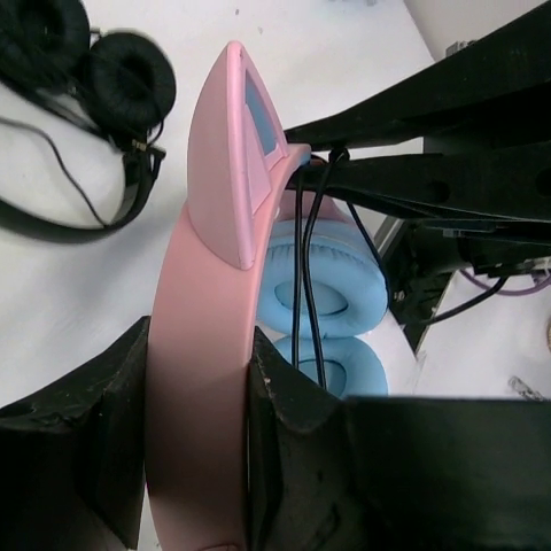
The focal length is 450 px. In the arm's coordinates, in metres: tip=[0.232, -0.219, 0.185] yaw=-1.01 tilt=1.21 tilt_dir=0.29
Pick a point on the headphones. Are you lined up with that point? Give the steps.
Headphones: pixel (32, 45)
Where the gripper would land if lowered straight down: (51, 357)
Error right in the image ~ -0.043 m
Error up in the image ~ 0.180 m
Image right, in the arm's axes = (cos(yaw), sin(yaw)) = (cos(-1.01), sin(-1.01)) = (0.532, -0.847)
Image up, in the arm's axes = (-sin(yaw), cos(yaw)) = (0.847, 0.532)
Move = error right * image right + error up * image up = -0.043 * (0.532, -0.847) + 0.180 * (0.847, 0.532) = (0.130, 0.132) m
Target = tip + move = (0.232, -0.219) + (0.130, 0.132) = (0.362, -0.087) m
Length of the move = sqrt(0.130**2 + 0.132**2) = 0.185 m
Lined up (within 0.02 m)? 0.185 >= 0.02, so no
